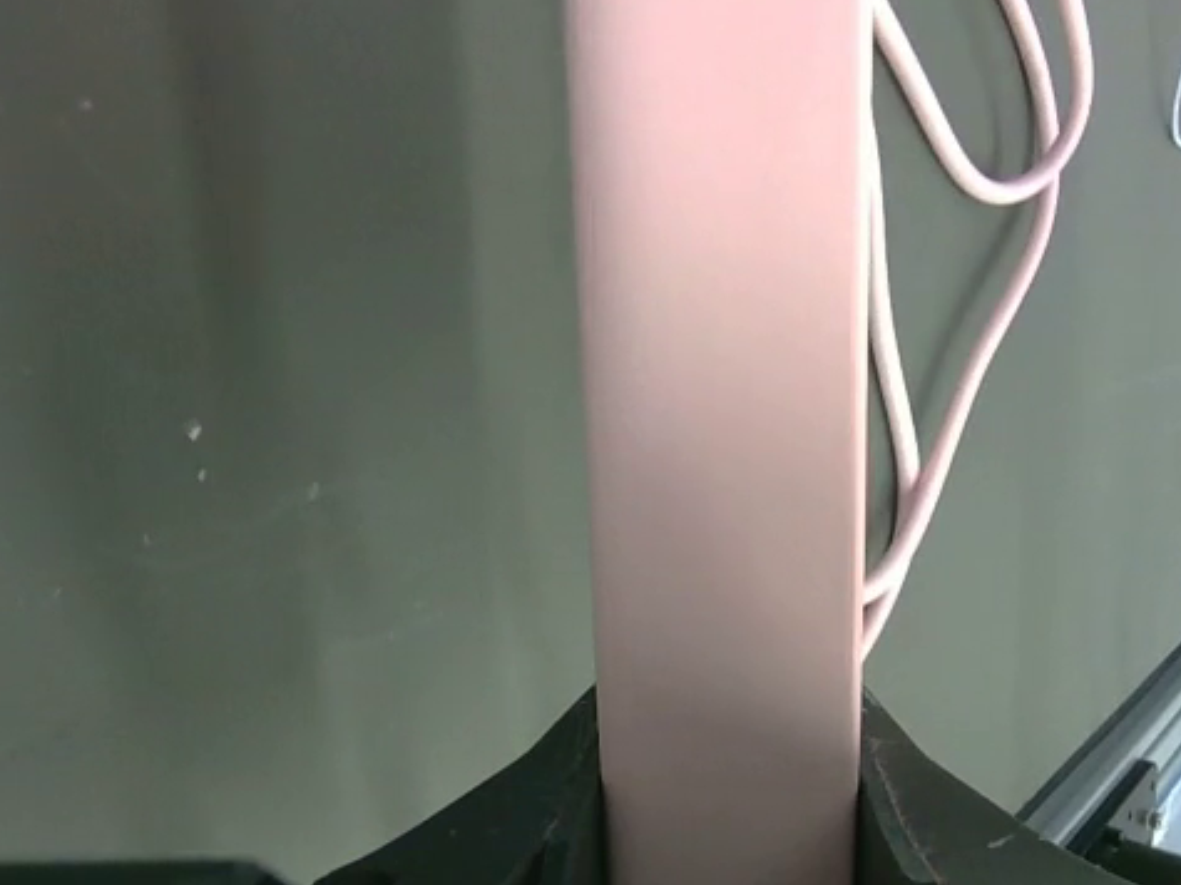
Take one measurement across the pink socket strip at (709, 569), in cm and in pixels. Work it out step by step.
True span ≈ 2.5 cm
Edge pixels: (595, 569), (861, 569)
Span in the image = 861 - 595 = 266 px
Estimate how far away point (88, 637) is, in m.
0.139
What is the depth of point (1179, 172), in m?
0.480
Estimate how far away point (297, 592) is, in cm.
16.3
